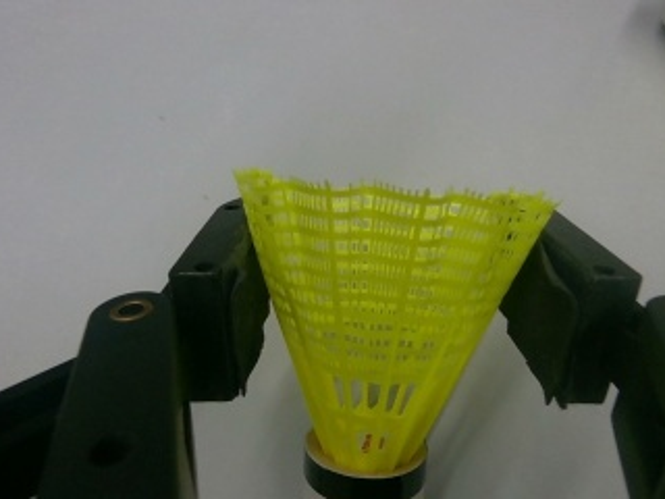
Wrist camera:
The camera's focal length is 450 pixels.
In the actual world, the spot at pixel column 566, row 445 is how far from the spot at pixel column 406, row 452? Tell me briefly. Roughly 60 millimeters.
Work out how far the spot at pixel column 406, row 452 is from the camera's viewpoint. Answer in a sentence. I'd estimate 75 millimeters.
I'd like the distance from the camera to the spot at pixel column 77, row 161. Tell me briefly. Roughly 160 millimeters.
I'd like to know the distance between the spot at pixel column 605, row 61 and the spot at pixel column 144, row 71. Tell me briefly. ~166 millimeters
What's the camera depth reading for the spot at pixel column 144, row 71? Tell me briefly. Depth: 172 millimeters.
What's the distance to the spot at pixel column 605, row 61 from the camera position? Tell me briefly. Estimated at 151 millimeters.
